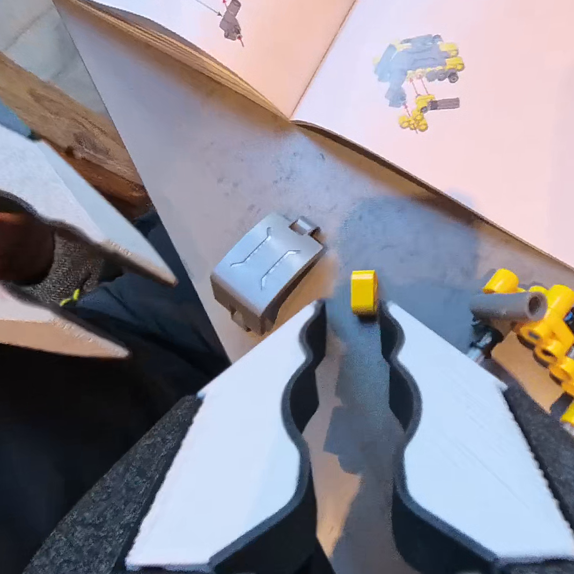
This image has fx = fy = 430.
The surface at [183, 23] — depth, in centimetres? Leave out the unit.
16.6

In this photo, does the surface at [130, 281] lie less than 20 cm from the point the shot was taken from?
no

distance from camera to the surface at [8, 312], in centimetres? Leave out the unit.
15.6

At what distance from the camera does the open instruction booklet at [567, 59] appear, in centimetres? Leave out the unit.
13.3

